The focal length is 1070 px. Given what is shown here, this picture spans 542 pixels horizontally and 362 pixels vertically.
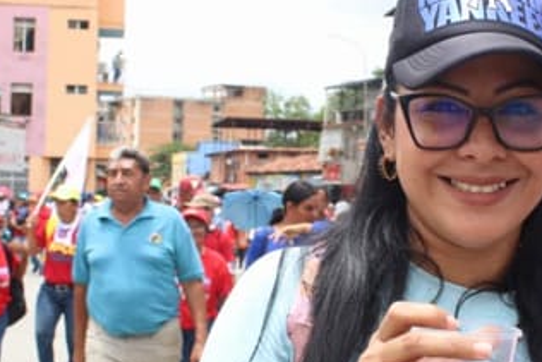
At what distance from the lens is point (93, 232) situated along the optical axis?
6786mm

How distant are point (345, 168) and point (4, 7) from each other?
64.3 feet

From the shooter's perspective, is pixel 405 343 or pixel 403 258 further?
pixel 403 258

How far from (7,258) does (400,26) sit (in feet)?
27.0

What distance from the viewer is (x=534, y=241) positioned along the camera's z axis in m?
1.78

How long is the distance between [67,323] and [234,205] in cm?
488

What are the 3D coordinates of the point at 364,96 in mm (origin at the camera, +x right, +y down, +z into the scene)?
(5220, -4688, 59338)

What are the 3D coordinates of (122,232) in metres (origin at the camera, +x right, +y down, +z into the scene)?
(-0.92, 0.32, 6.71)

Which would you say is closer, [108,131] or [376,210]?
[376,210]

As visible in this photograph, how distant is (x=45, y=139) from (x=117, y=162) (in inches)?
1974

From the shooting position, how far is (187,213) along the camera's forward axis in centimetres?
985

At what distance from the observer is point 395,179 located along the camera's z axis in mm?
1748

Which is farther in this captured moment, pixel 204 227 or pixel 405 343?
pixel 204 227

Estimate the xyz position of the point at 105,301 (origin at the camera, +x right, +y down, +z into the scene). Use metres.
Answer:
(-0.99, 0.72, 6.48)

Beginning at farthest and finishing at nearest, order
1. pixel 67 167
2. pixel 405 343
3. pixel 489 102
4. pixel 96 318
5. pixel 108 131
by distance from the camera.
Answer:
pixel 108 131, pixel 67 167, pixel 96 318, pixel 489 102, pixel 405 343

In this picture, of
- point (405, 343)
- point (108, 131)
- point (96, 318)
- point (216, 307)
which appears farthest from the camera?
point (108, 131)

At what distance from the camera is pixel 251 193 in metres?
14.7

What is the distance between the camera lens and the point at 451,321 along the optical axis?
1274 millimetres

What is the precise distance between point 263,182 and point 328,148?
445 centimetres

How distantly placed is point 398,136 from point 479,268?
0.26 meters

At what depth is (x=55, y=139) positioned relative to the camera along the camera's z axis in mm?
55809

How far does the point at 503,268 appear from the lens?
5.70 ft

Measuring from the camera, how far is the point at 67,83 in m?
55.9
